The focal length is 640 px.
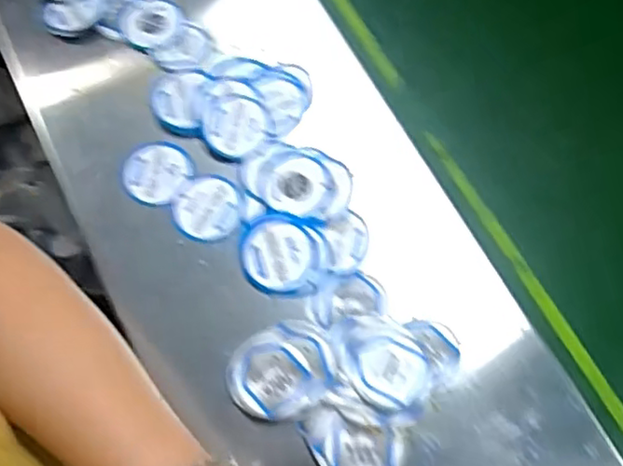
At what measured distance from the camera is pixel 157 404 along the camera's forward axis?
0.340 metres

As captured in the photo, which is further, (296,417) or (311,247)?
(311,247)

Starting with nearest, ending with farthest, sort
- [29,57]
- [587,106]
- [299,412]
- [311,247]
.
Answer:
[299,412] < [311,247] < [29,57] < [587,106]

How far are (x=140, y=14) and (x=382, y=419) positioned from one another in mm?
353

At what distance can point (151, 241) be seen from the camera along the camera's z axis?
440 mm

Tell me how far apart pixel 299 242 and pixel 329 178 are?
5.3 centimetres

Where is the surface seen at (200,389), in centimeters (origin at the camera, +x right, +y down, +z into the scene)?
(-7.4, 10.4, 42.5)

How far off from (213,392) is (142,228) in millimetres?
122

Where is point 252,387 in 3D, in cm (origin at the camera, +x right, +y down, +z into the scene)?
(-3.7, 9.6, 39.6)

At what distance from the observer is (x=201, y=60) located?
49.1cm

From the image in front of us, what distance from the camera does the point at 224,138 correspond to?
1.507 feet

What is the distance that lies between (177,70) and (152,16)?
56mm

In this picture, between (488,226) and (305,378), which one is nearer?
(305,378)

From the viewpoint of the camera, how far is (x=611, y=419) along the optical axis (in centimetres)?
40.9

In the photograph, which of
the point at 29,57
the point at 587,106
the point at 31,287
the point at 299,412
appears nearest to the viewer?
the point at 31,287

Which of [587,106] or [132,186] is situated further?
[587,106]

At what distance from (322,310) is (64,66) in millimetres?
280

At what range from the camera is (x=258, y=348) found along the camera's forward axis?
0.407m

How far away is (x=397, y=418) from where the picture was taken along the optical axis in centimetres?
38.2

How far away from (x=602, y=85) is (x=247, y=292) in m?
0.680

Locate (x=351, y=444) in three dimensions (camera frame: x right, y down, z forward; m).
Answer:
(0.024, 0.127, 0.382)

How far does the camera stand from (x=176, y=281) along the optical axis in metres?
0.439

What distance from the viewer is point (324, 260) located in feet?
1.406
